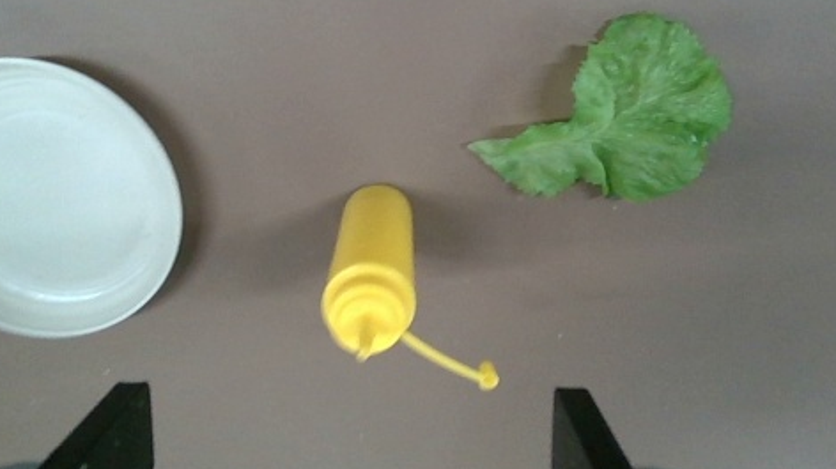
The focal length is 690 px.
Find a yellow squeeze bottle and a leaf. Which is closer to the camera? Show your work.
Yellow squeeze bottle: at (369, 301), depth ≈ 33.6 cm
Leaf: at (652, 107), depth ≈ 44.8 cm
Compare the depths: 33.6 < 44.8
Answer: yellow squeeze bottle
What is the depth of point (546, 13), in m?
0.44
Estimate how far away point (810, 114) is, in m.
0.46
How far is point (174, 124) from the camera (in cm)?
46.4
